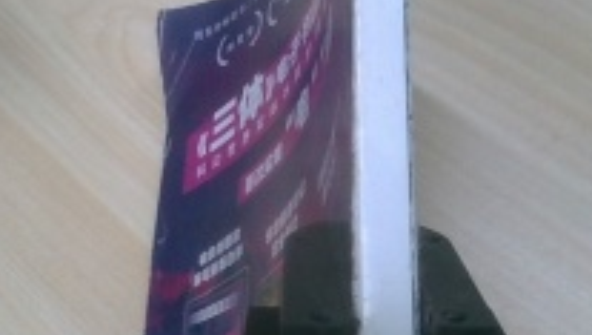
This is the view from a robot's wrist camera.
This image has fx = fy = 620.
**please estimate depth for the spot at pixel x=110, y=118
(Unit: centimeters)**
27.9 cm

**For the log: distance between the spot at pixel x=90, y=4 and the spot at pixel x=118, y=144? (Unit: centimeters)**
7.9 cm

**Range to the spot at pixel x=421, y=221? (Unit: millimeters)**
227 mm

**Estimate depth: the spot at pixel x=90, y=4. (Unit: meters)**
0.307 m

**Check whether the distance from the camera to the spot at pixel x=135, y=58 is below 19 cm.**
no

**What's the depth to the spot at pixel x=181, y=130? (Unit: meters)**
0.247 m

